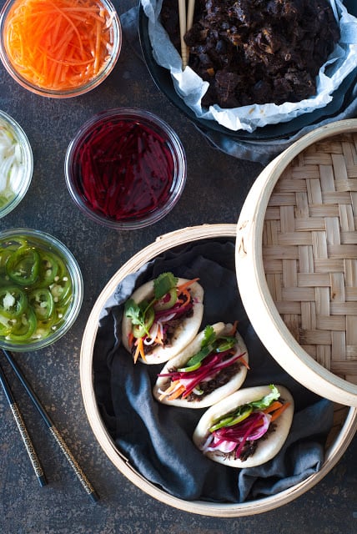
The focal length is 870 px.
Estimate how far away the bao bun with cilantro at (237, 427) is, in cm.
73.9
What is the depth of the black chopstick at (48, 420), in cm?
79.0
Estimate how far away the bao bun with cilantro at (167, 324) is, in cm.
74.0
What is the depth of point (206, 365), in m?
0.74
